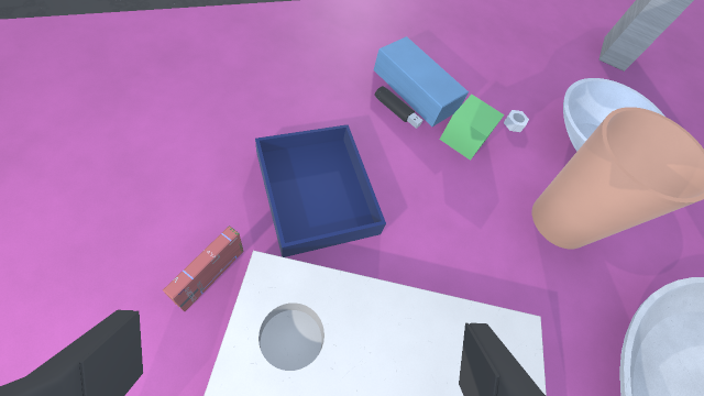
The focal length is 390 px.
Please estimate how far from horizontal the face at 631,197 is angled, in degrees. 83
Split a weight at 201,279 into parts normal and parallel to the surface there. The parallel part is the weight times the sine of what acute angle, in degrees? 90
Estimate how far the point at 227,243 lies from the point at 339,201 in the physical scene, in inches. 3.9
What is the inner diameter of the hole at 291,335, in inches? 1.6
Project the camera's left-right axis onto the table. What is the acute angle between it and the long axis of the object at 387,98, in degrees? 45
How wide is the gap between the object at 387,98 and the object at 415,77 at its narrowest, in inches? 0.3
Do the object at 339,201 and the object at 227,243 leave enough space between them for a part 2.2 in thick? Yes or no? No
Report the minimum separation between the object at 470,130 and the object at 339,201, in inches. 3.5
